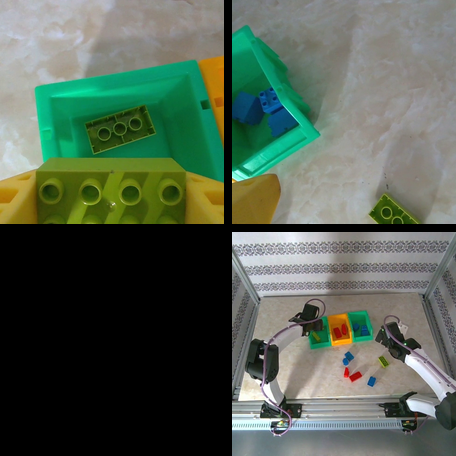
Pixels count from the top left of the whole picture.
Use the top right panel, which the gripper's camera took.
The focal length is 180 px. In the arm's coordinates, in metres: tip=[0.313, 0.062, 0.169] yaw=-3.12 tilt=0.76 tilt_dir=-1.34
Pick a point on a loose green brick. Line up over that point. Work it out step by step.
Loose green brick: pixel (393, 215)
Going straight down, the gripper lands at: (393, 174)
Offset right in the image ≈ 0.001 m
Offset up in the image ≈ -0.046 m
Image right, in the arm's axes = (cos(yaw), sin(yaw)) = (cos(-3.12), sin(-3.12)) = (-1.000, -0.022)
Image up, in the arm's axes = (-sin(yaw), cos(yaw)) = (0.022, -1.000)
Move = offset right × image right + offset up × image up = 0.001 × (-1.000, -0.022) + (-0.046) × (0.022, -1.000) = (-0.002, 0.046) m
Target = tip + move = (0.313, 0.062) + (-0.002, 0.046) = (0.311, 0.108) m
Distance to move = √((-0.002)² + 0.046²) = 0.046 m
Lined up to begin with (within 0.02 m)? 0.046 ≥ 0.02, so no
